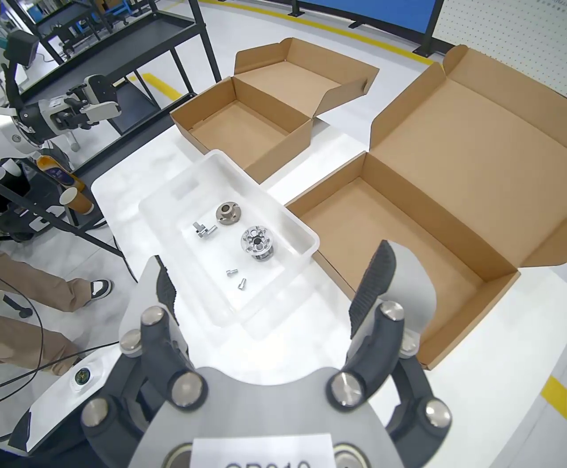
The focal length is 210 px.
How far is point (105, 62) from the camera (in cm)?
55.7
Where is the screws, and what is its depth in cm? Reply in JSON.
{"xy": [242, 284], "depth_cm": 39.9}
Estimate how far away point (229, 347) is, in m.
0.36
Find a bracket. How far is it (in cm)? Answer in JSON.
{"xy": [204, 230], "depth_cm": 44.5}
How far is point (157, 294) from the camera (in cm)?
9.1
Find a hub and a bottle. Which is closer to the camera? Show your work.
Hub: pixel (228, 214), depth ~ 44.8 cm
Bottle: pixel (57, 172), depth ~ 65.5 cm
Comparison: 44.8 < 65.5
Closer: hub
